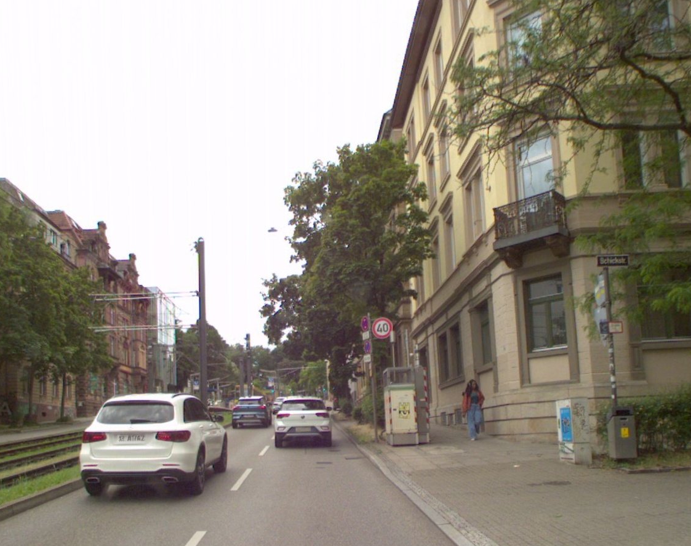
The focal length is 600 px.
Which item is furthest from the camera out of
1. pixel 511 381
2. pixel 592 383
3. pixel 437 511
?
pixel 511 381

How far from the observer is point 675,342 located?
14780mm

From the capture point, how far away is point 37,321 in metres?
36.2

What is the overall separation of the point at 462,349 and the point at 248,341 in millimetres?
34316

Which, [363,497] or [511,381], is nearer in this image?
[363,497]

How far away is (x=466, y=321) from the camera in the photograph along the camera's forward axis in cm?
1975

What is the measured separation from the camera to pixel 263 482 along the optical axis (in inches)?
410

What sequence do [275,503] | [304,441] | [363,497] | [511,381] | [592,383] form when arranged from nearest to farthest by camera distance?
[275,503]
[363,497]
[592,383]
[511,381]
[304,441]

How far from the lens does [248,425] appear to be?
27240 millimetres

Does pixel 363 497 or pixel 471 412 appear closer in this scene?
pixel 363 497

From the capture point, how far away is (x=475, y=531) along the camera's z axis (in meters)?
6.09

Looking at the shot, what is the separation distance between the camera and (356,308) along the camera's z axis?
1851cm

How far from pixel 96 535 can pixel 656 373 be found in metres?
13.1

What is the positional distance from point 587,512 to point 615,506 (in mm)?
487

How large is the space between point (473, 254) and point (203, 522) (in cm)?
1388

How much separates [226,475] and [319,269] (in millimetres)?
8921

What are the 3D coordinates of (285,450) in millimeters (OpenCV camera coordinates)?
(-1795, 5242, 17290)

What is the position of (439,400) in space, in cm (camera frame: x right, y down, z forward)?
(377, 513, 2421)

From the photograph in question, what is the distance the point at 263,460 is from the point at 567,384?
7638mm

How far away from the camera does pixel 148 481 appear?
306 inches

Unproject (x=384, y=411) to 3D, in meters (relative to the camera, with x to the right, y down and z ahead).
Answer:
(1.09, 3.81, 16.48)

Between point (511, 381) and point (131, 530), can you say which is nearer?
point (131, 530)

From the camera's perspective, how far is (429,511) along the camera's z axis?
24.2 ft
